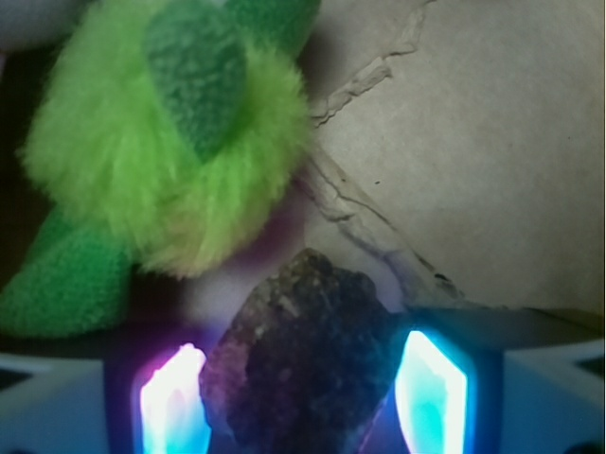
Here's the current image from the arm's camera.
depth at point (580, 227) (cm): 6.7
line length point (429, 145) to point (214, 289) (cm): 6.0
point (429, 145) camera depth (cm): 7.2
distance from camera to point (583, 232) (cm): 6.7
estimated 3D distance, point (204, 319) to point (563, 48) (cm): 11.3
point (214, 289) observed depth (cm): 7.2
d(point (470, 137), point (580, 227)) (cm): 3.4
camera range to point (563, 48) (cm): 7.1
